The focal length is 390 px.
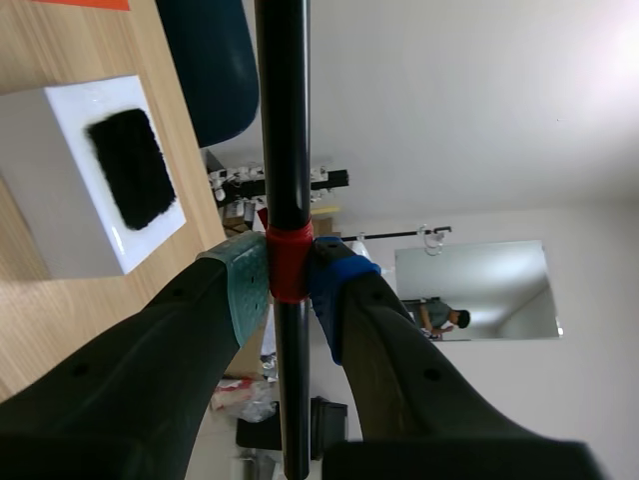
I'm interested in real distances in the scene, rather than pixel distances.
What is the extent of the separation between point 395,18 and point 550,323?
2291 millimetres

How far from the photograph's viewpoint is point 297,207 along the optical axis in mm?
103

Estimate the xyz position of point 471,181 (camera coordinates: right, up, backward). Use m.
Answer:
(0.911, 0.352, -2.434)

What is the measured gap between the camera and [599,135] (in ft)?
6.546

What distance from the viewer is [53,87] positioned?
274 mm

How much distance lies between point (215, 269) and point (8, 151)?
0.309 m

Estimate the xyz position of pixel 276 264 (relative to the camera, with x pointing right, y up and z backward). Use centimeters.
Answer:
(-1.4, -0.7, -11.0)

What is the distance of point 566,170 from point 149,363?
2.716m

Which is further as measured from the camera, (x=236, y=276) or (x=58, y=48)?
(x=58, y=48)

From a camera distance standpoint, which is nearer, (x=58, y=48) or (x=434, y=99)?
(x=58, y=48)

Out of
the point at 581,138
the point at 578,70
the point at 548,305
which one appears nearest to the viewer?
the point at 578,70

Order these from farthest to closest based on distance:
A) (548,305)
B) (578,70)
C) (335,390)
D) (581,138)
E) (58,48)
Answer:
(548,305)
(335,390)
(581,138)
(578,70)
(58,48)

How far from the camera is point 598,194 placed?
2.585 meters

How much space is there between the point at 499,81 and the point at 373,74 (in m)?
0.543

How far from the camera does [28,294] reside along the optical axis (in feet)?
1.071

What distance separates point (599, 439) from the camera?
94.94 inches

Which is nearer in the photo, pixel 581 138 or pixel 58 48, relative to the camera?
pixel 58 48

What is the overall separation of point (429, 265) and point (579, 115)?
4.617 feet

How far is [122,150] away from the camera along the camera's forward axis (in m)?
0.331

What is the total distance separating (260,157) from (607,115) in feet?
5.696

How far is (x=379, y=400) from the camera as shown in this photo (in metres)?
0.072

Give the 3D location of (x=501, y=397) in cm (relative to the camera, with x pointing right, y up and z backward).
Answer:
(117.2, -106.3, -257.9)

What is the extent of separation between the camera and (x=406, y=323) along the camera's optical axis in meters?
0.077
